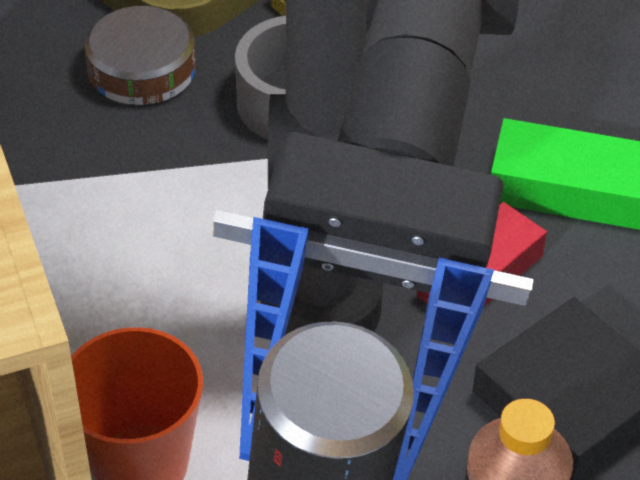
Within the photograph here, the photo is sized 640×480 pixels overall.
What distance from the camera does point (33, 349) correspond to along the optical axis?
756 mm

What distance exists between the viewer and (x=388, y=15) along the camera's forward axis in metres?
0.721

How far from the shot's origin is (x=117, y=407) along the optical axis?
1055 mm

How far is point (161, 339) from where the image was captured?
101.8 centimetres

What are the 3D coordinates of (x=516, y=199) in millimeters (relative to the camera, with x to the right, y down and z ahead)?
(144, -30, 1202)

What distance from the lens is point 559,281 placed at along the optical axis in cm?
116.2

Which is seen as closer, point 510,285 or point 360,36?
point 510,285

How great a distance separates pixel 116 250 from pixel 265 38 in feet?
0.703

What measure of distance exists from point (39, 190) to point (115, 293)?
0.117 meters

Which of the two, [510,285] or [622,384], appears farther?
[622,384]

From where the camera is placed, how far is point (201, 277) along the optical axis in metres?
1.160

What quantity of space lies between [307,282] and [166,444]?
16.3 cm

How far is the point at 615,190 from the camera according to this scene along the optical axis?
46.35 inches

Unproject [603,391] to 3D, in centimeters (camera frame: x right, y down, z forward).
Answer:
(18.3, 9.8, 106.1)

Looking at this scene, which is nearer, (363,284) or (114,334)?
(114,334)

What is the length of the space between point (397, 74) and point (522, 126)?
21.24 inches

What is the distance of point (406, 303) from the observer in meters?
1.147
